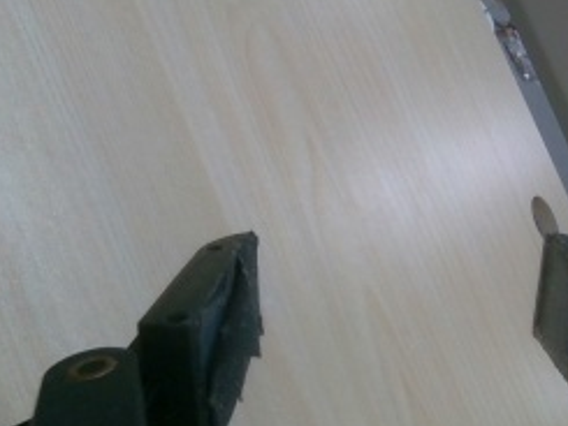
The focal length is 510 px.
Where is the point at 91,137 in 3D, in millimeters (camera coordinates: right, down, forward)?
(-70, -28, 198)

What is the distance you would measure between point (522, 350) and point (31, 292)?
312 millimetres

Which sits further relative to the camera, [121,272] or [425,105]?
[425,105]

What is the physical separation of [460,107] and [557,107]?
4.575ft

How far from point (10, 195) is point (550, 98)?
172.0 cm

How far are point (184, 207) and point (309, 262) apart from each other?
66 millimetres

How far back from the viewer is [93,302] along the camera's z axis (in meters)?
0.177

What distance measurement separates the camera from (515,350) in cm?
33.3

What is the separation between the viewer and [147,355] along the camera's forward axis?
71 mm

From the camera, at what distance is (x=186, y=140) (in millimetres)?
225

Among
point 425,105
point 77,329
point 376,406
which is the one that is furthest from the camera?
point 425,105

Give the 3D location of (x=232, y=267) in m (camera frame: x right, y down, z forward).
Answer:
(-0.008, 0.009, 0.087)

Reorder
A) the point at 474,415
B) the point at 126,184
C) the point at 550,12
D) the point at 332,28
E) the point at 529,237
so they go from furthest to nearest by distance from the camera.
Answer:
the point at 550,12
the point at 529,237
the point at 332,28
the point at 474,415
the point at 126,184

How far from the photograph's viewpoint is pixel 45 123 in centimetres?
19.0

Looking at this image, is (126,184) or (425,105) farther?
(425,105)

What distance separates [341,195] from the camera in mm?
274

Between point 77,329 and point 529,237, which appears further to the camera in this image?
point 529,237

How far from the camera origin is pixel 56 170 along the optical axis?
0.611 ft

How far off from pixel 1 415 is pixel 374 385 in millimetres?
154

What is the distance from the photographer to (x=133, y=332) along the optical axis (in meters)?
0.181

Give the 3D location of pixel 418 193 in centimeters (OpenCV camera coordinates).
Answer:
(8.8, -1.3, 32.1)

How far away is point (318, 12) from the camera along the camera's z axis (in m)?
0.320

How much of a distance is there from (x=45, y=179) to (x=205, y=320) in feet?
0.437
